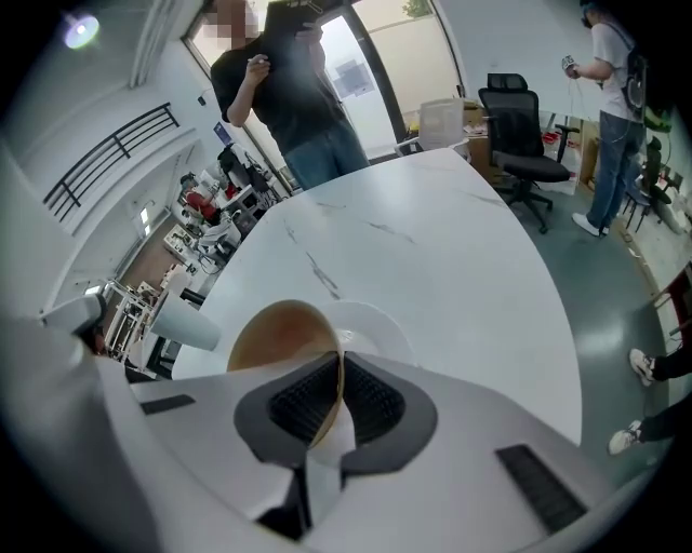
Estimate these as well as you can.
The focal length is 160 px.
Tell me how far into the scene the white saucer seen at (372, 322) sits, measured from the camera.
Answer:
6.5in
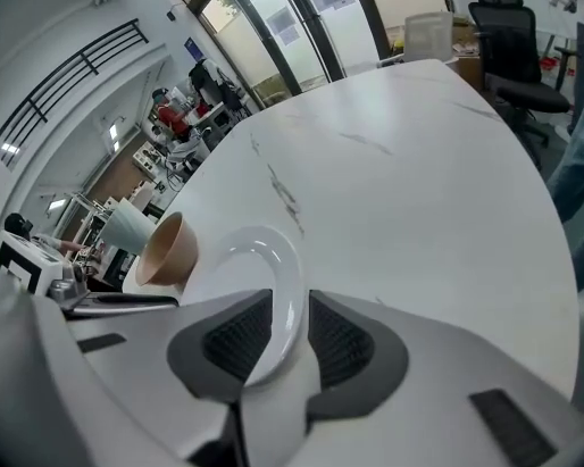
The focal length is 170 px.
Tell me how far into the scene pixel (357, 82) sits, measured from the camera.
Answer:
11.6in
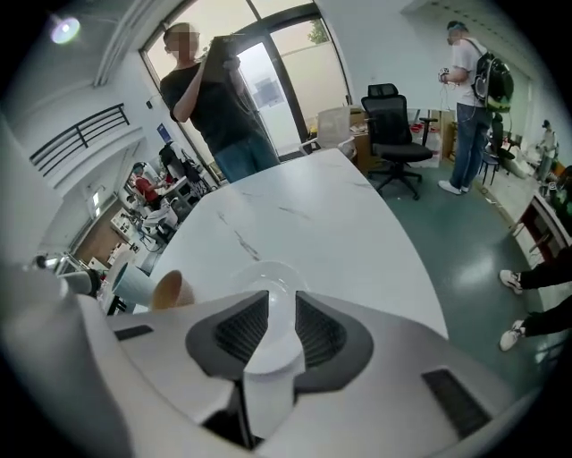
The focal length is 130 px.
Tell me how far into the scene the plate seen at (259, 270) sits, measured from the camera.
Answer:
8.4in
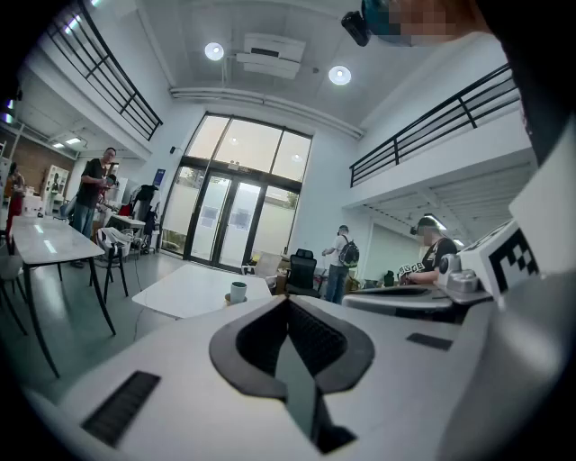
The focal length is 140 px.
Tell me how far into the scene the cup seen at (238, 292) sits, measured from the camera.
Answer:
24.1in
